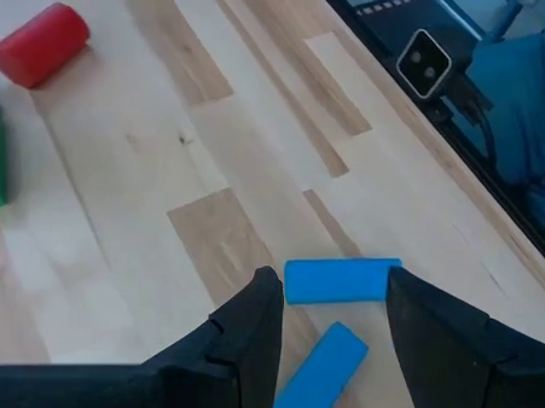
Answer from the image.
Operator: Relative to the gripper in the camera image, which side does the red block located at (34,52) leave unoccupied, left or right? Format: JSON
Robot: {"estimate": "right"}
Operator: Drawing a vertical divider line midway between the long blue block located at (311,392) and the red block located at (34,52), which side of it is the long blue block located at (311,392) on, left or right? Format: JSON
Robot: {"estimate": "right"}
